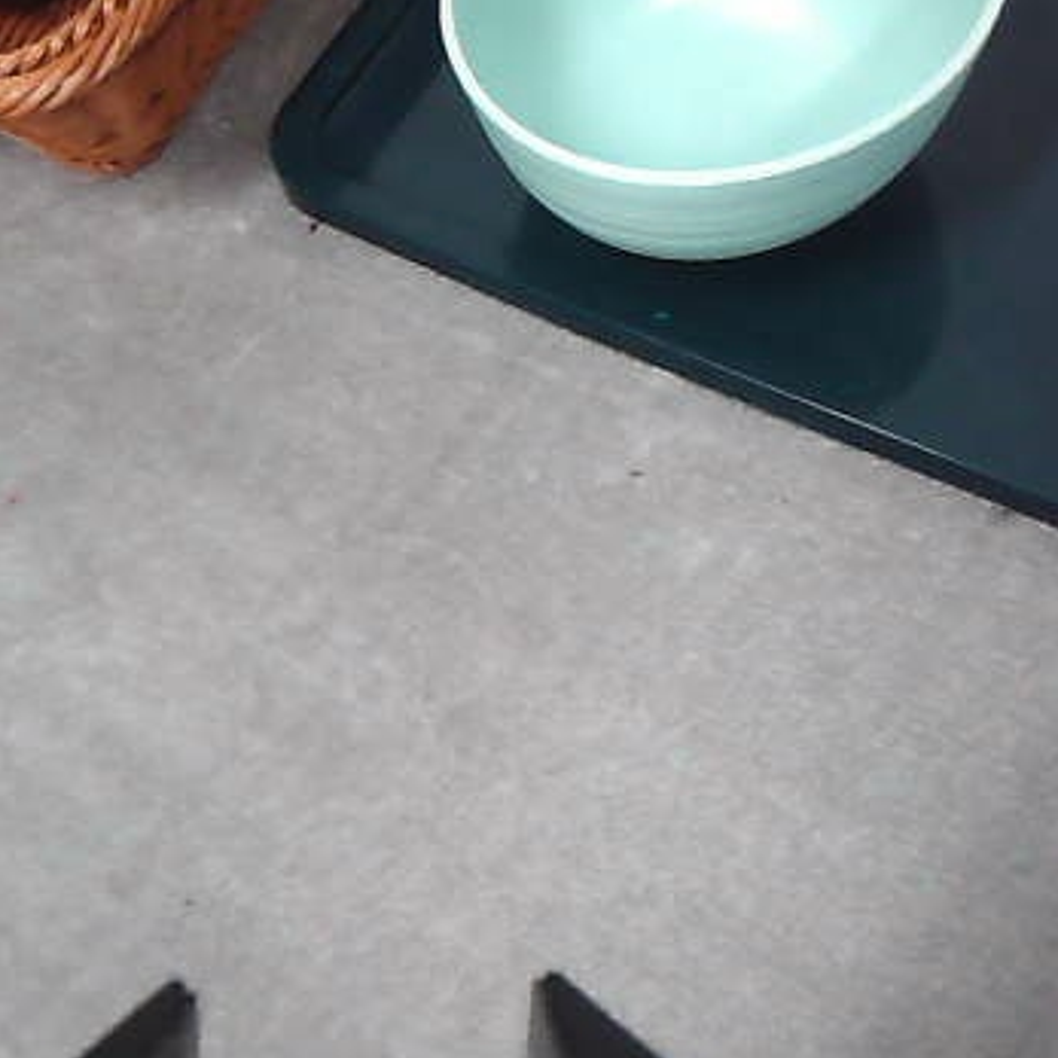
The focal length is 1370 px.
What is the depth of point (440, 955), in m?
0.292
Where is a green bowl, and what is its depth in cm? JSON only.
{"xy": [724, 92], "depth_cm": 35.3}
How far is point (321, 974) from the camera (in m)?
0.296
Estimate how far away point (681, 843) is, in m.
0.289
